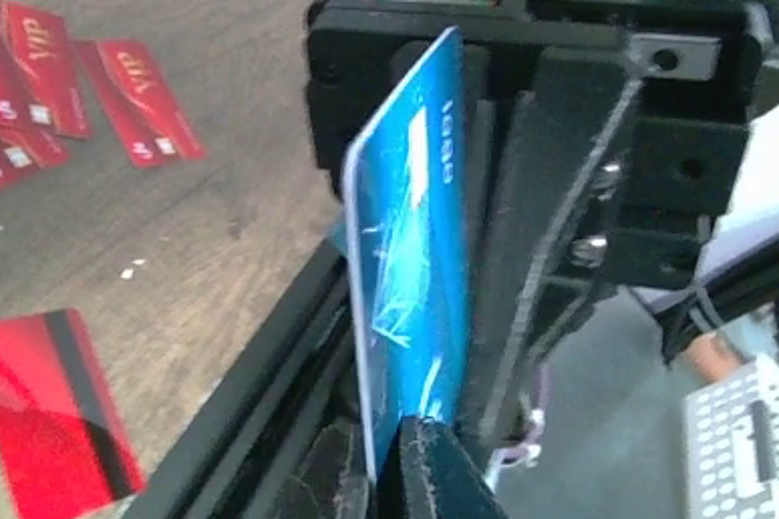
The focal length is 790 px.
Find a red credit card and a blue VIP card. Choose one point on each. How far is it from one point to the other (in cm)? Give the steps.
Red credit card: pixel (65, 455), depth ≈ 31.3 cm
Blue VIP card: pixel (405, 163), depth ≈ 9.0 cm
Gap in the image plane ≈ 17.0 cm
Depth gap = 31.3 - 9.0 = 22.3 cm
Distance = sqrt(gap in the image plane^2 + depth gap^2) = sqrt(17.0^2 + 22.3^2) = 28.0 cm
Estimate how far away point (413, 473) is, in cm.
7.8
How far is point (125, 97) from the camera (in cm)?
44.9
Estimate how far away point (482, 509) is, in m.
0.070
